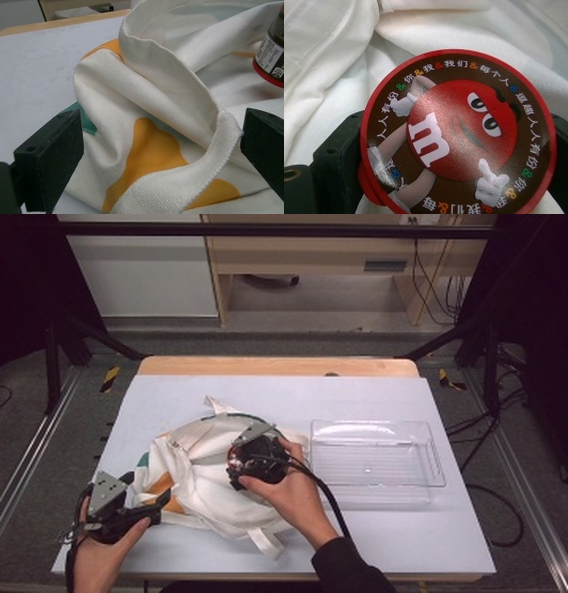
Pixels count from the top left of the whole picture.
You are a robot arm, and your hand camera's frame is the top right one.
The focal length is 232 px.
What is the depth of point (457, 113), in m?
0.08
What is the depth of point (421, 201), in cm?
7.2
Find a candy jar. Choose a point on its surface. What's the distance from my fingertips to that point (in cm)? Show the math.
Where the fingertips would meet: at (450, 126), depth: about 11.2 cm
Candy jar: at (457, 141), depth: about 7.9 cm
Ahead = object depth - fingertip depth = 7.9 - 11.2 = -3.3 cm
Right of the fingertips: about 0.0 cm
Down from the fingertips: about 0.3 cm
Straight-line distance = sqrt(ahead^2 + right^2 + down^2) = sqrt((-3.3)^2 + 0.0^2 + 0.3^2) = 3.3 cm
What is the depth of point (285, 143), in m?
0.15
